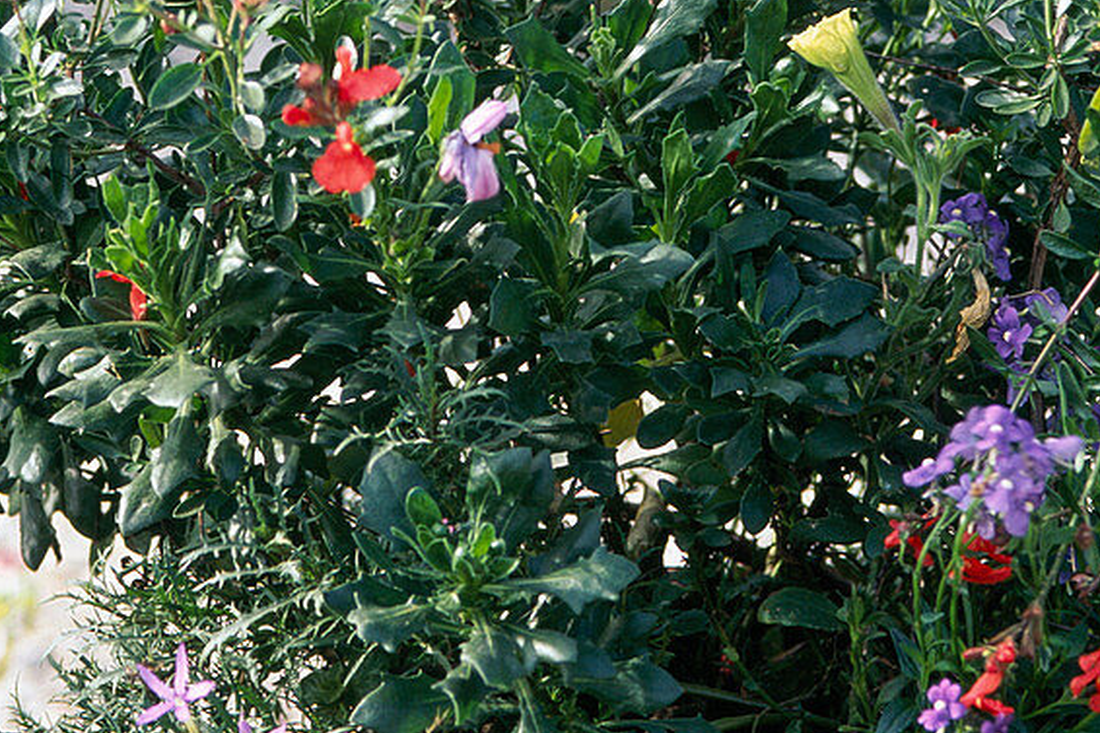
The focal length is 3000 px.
Would the purple flower located at 994,467 make it through a 70mm-wide passage? Reply YES or NO.
Answer:
YES
Can you tell how far the purple flower located at 994,467 is from the camera (millimeters)?
Answer:
Estimated at 847mm.
